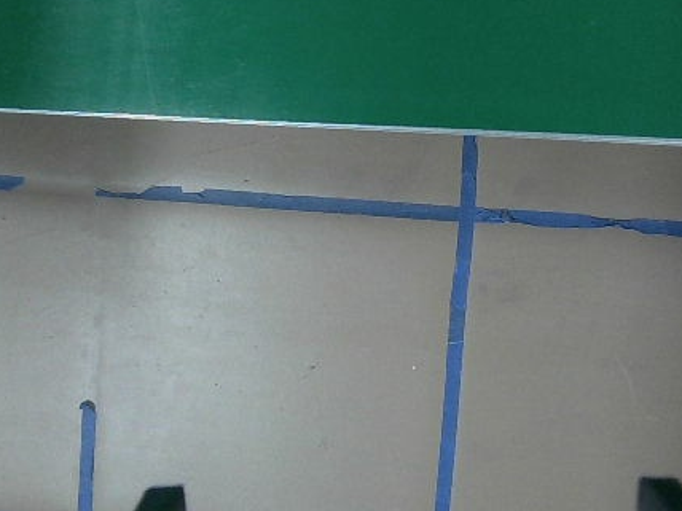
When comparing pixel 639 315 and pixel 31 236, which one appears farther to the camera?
pixel 31 236

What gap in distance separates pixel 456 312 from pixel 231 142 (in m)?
0.186

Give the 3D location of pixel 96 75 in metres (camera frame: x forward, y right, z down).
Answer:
(0.422, -0.140, -0.103)

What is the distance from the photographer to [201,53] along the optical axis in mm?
414

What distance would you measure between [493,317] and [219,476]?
0.216 metres

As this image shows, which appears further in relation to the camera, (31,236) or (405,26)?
(31,236)

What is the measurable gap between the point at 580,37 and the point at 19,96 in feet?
1.038

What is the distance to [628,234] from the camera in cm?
46.8

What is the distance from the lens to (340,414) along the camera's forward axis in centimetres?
50.0

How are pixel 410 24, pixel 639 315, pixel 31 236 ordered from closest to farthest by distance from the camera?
1. pixel 410 24
2. pixel 639 315
3. pixel 31 236

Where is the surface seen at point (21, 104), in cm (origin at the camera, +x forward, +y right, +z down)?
(42.8, -18.4, -8.8)

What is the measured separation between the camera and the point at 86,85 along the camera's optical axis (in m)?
0.423

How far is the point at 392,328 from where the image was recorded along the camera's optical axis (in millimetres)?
491

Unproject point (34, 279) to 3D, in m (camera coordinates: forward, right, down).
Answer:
(0.515, -0.211, 0.016)

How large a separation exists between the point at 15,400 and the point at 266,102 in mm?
287

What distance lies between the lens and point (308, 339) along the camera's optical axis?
49.8 cm

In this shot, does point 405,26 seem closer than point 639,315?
Yes

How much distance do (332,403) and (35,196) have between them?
0.809 feet

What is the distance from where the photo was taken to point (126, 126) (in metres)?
0.498

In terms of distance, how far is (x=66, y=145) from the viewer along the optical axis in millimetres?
504

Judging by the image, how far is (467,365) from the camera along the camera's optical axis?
488mm

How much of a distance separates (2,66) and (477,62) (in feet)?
0.890

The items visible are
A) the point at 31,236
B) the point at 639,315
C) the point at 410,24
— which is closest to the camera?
the point at 410,24
